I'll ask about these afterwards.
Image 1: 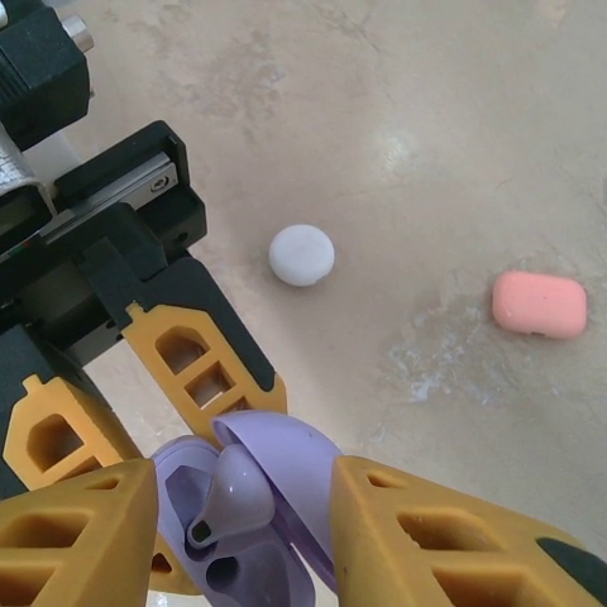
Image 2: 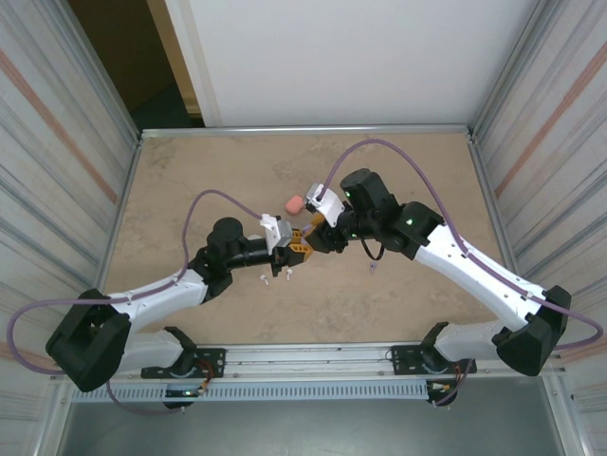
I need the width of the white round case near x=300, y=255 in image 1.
approx. 5.0cm
